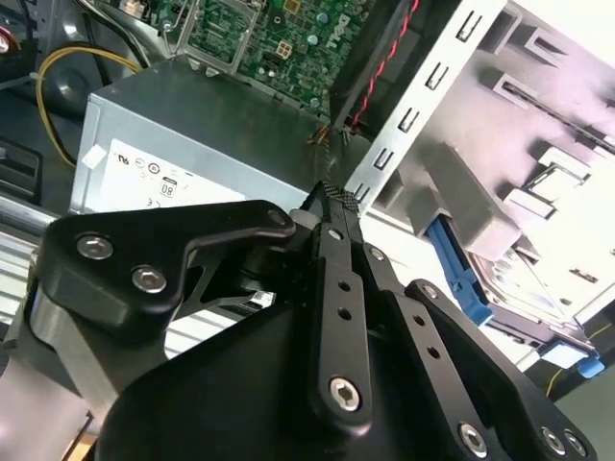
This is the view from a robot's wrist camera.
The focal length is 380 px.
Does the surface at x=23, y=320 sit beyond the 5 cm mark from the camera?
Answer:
Yes
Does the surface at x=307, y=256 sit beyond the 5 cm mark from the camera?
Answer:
Yes
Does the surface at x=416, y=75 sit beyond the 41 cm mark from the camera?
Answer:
No
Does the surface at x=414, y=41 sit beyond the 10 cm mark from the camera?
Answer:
Yes
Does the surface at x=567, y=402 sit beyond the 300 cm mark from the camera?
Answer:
No
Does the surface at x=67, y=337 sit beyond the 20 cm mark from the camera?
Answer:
No
